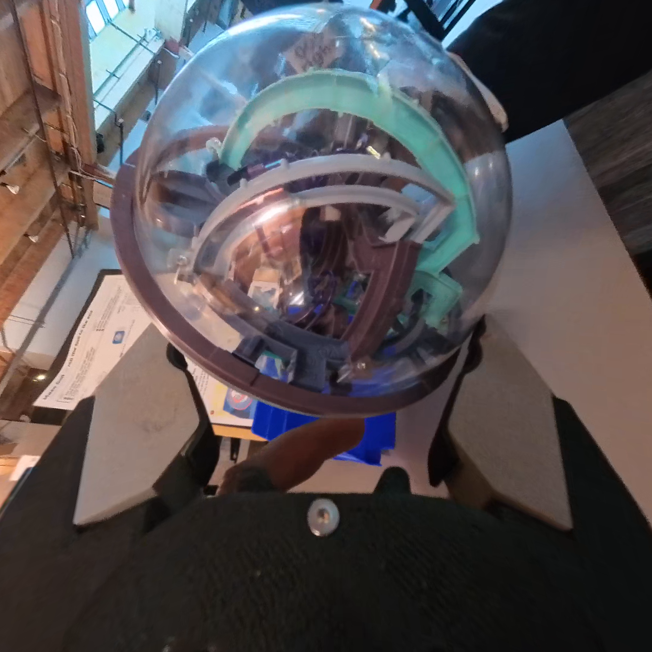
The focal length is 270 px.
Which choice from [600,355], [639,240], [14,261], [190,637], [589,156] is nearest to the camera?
[190,637]

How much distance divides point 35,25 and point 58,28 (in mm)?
288

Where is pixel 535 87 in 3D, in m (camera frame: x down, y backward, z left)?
(-0.182, -0.209, -0.160)

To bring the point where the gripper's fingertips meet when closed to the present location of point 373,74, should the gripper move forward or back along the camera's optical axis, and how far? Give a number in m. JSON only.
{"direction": "back", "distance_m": 0.074}

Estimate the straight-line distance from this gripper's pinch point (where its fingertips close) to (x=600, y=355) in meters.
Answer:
0.210

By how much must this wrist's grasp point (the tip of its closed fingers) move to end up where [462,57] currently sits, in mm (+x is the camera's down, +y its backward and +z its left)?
(-197, -64, -108)

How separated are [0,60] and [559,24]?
18.521ft

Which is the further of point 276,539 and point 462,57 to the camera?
point 462,57

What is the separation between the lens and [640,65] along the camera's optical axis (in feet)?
0.634

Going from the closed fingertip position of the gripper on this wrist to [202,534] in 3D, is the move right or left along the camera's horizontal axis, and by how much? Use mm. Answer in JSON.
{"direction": "left", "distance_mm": 21}

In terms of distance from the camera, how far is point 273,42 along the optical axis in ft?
0.269

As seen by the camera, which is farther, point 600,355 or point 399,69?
point 600,355

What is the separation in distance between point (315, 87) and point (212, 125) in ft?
0.105

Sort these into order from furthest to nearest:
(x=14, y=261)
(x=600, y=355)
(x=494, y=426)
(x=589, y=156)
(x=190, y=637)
(x=14, y=261) → (x=589, y=156) → (x=600, y=355) → (x=494, y=426) → (x=190, y=637)

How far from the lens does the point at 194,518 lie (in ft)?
0.162

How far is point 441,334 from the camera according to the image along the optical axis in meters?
0.095

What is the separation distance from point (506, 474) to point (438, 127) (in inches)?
3.63

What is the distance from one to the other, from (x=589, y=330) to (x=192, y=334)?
274 mm

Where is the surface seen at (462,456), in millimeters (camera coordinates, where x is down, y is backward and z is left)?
(30, -64, -32)

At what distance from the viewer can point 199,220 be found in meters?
0.081

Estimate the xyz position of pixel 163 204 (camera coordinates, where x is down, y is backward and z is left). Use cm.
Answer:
(-3.7, -8.3, 4.9)

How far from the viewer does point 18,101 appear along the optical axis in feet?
11.821

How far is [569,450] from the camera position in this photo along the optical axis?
6.5 centimetres

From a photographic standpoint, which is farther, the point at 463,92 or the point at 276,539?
the point at 463,92

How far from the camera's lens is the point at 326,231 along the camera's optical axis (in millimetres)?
79

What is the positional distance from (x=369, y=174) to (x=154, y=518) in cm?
9.7

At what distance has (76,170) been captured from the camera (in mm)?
4898
